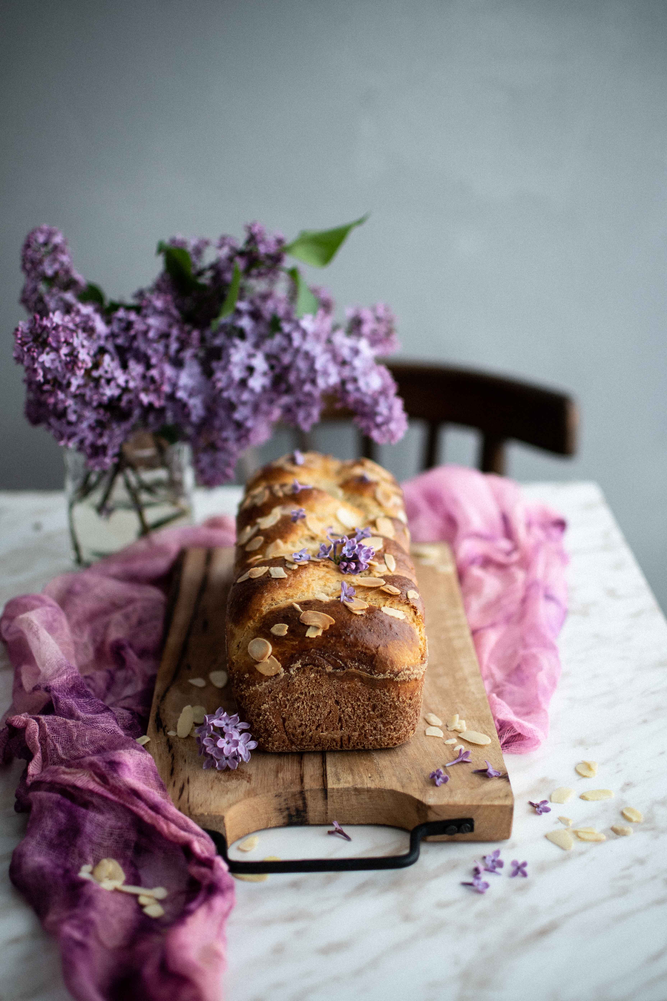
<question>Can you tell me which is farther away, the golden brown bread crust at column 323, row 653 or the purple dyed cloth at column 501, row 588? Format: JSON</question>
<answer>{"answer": "purple dyed cloth"}</answer>
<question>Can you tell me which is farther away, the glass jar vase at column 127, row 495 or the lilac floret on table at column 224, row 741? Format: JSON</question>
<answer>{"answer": "glass jar vase"}</answer>
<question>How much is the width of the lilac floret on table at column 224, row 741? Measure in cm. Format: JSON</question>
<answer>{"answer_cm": 3.4}</answer>
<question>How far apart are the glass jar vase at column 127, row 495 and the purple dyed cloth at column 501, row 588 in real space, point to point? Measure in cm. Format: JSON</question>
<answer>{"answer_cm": 29.8}</answer>
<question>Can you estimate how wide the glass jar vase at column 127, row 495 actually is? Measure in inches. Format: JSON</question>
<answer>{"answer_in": 3.5}</answer>
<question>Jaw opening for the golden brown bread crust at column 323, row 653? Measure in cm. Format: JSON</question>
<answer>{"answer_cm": 11.7}</answer>
